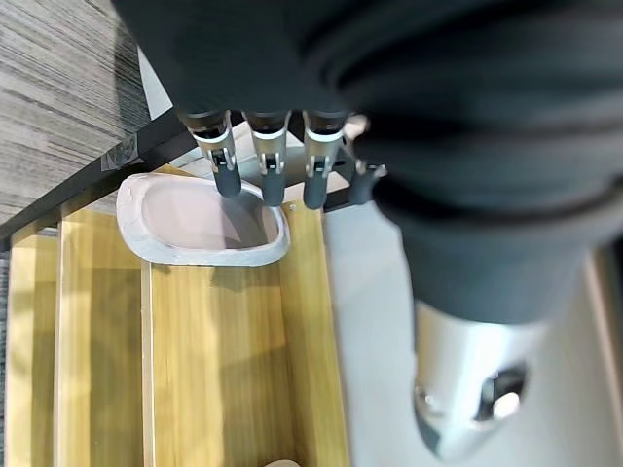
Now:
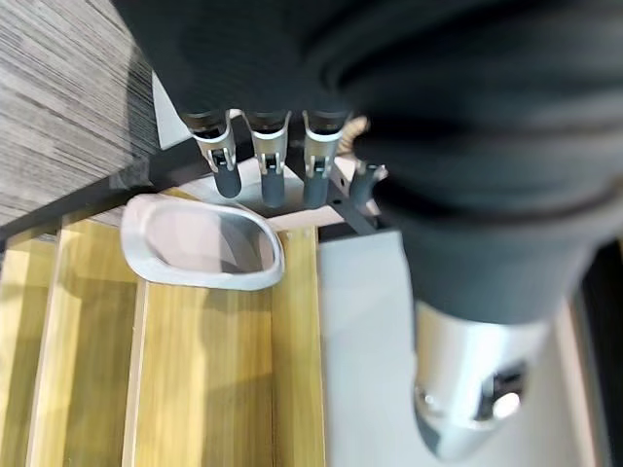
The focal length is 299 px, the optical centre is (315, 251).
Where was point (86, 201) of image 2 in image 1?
[80, 188]
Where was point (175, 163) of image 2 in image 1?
[165, 136]
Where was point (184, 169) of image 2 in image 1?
[174, 142]
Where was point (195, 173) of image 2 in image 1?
[187, 147]
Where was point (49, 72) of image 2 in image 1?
[33, 64]
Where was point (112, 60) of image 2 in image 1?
[97, 45]
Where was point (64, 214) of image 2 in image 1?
[62, 204]
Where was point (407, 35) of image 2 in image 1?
on the gripper
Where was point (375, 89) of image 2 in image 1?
on the gripper
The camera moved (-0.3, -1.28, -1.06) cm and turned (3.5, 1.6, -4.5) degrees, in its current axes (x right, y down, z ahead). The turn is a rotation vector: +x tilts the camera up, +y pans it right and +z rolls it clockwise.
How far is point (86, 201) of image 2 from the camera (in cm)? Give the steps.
Match in image 1: (80, 188)
Lens distortion: small
Corrected for the turn = (80, 188) rotated by (-3.5, -1.6, 4.5) degrees = (74, 187)
Shift in y = 187 - 201 = -14 px
Pixels from centre = 187 - 251 = -64 px
Depth = (focal length · move down - pixels from centre · move ahead) / shift = (299 · (-1.28) - (-64) · (-1.06)) / (-14) = (-382.72 - 67.84) / (-14) = -450.56 / (-14) = 32.2 cm
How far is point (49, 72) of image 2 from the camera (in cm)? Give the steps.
Match in image 1: (33, 64)
Lens distortion: small
Corrected for the turn = (33, 64) rotated by (-3.5, -1.6, 4.5) degrees = (43, 63)
Shift in y = 63 - 72 = -9 px, too small to triangulate
Depth by eye ≈ 56.8 cm
